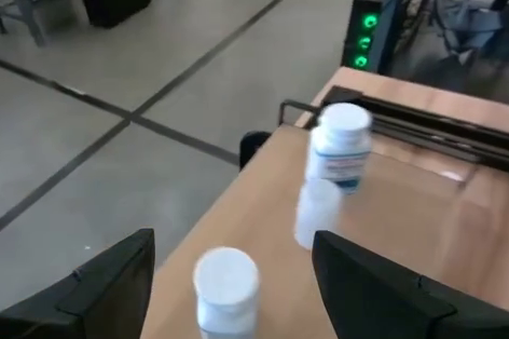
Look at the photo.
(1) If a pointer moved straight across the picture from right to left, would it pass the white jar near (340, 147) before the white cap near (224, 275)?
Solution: Yes
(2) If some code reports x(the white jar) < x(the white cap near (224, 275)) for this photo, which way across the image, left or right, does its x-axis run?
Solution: Left
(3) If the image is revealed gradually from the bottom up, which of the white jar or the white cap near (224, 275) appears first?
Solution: The white cap
